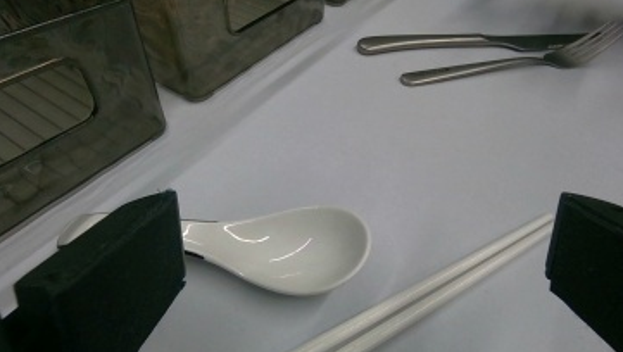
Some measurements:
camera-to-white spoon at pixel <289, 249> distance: 17.4 cm.
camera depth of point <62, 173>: 17.9 cm.
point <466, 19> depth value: 33.4 cm.
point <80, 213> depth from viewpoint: 18.2 cm.
